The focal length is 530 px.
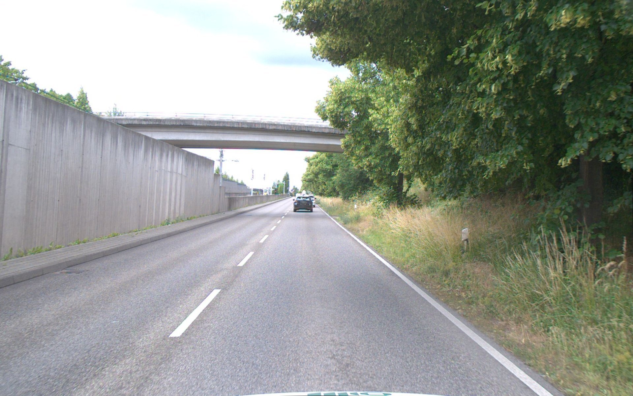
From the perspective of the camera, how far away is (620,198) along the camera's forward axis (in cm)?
712

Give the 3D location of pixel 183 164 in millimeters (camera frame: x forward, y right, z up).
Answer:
(25396, -6602, 1393)

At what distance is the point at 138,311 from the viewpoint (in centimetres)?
713

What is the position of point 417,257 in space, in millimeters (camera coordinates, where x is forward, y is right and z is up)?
(12648, 2288, -1427)

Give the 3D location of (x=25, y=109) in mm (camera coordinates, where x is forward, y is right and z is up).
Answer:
(11004, -6127, 1686)

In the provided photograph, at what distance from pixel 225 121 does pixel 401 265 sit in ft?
89.9

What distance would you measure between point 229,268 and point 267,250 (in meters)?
3.69

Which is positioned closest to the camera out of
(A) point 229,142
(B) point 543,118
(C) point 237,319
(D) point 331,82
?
(C) point 237,319

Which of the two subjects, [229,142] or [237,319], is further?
[229,142]

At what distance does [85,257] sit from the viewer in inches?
465

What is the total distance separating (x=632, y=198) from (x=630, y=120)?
122 centimetres

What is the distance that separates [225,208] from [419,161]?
29.1 meters

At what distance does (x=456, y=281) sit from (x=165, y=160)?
15.8 m

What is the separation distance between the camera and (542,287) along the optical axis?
673 centimetres

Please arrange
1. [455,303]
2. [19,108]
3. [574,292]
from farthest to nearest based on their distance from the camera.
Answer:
1. [19,108]
2. [455,303]
3. [574,292]

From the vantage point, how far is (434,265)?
11.2m

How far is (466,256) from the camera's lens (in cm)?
1011

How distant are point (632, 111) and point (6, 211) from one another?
10788 mm

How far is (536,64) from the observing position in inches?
254

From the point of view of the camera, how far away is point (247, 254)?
14140mm

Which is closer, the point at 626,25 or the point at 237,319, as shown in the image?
the point at 626,25

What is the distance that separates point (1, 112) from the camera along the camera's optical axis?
1018 centimetres

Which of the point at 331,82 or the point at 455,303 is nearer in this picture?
the point at 455,303
